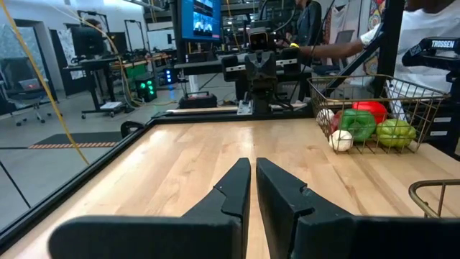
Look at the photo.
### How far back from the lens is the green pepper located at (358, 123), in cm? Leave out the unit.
51.6

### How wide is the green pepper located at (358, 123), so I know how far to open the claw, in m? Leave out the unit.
0.075

